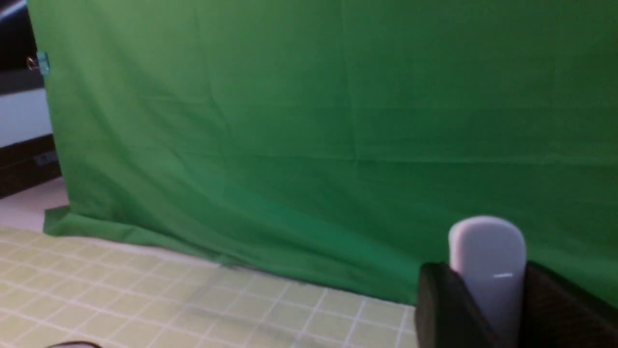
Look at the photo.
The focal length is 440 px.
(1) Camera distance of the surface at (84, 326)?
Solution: I'd say 48.7 centimeters.
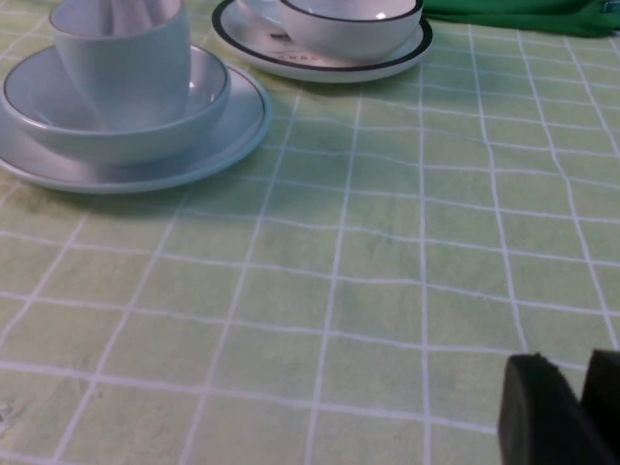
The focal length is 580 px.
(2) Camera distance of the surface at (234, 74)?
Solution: I'd say 44.4 centimeters.
